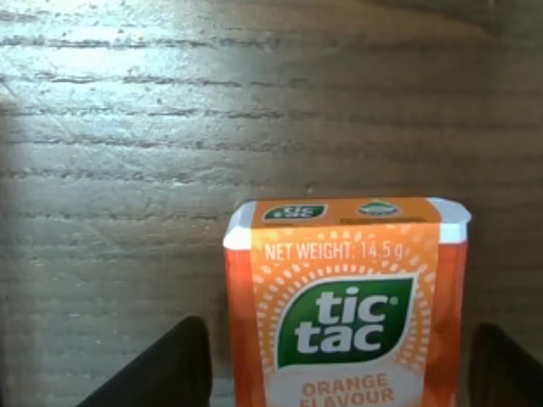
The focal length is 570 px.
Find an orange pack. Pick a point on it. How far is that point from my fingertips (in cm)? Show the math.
Where the fingertips would meet: at (329, 357), depth ≈ 9.6 cm
Orange pack: at (346, 266), depth ≈ 8.9 cm
Ahead = object depth - fingertip depth = 8.9 - 9.6 = -0.7 cm
Right of the fingertips ≈ 0.3 cm
Down from the fingertips ≈ -1.7 cm
Straight-line distance = sqrt(ahead^2 + right^2 + down^2) = sqrt((-0.7)^2 + 0.3^2 + (-1.7)^2) = 1.9 cm
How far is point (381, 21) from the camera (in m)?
0.100
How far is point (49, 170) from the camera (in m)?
0.099
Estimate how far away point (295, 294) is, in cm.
8.9
